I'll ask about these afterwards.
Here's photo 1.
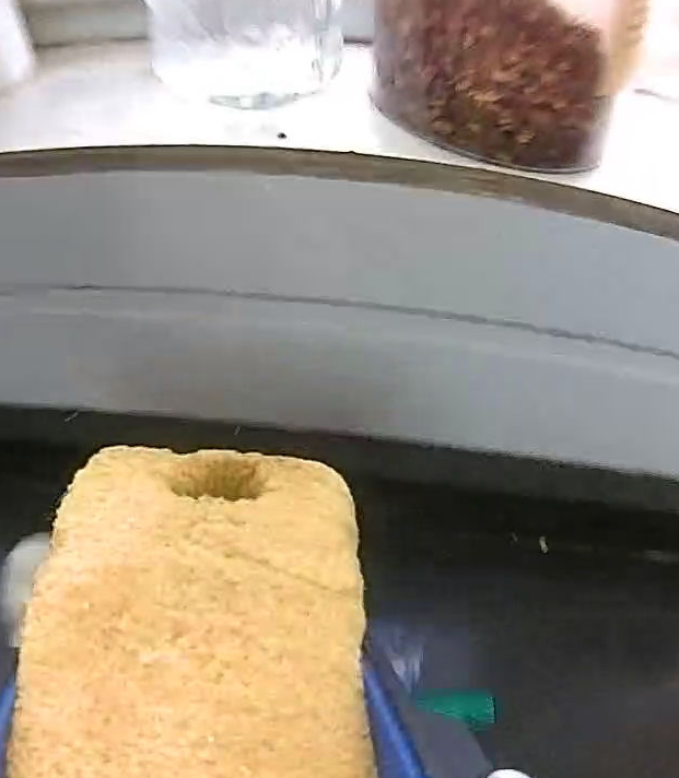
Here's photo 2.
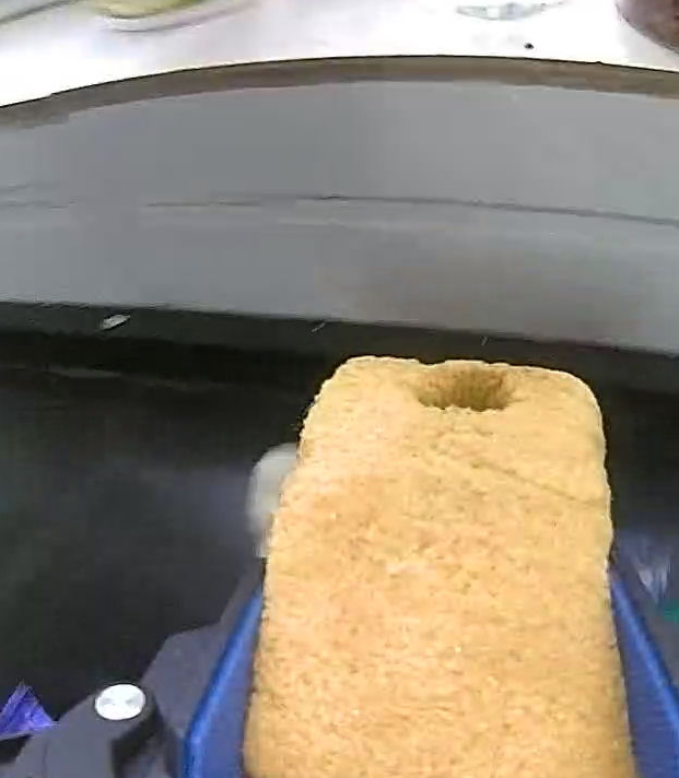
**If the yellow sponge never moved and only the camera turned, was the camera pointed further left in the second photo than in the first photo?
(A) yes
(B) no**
(A)

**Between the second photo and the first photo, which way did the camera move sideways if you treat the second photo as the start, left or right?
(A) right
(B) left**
(A)

